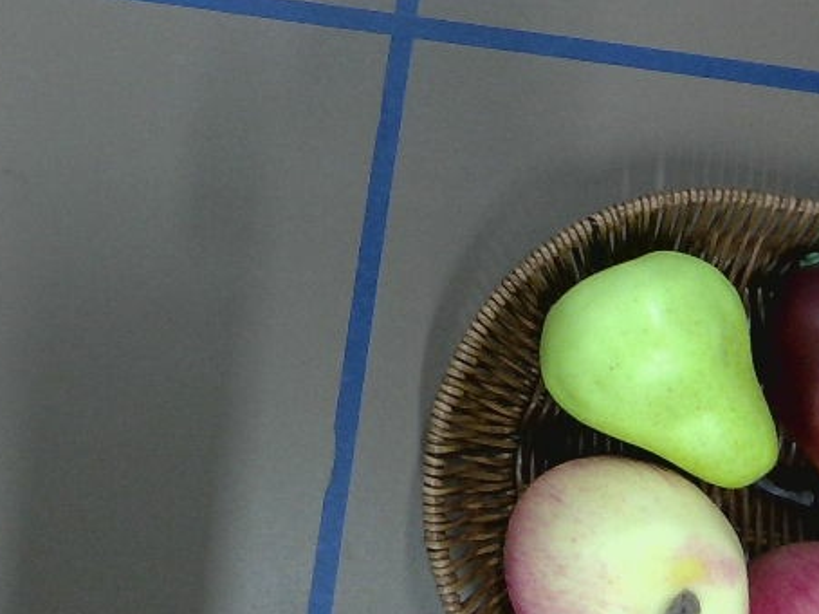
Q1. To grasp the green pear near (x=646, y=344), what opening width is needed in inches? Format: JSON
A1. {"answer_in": 2.7}

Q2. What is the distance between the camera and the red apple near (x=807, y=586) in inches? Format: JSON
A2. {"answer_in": 11.1}

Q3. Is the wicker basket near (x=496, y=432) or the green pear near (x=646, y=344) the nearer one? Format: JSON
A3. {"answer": "green pear"}

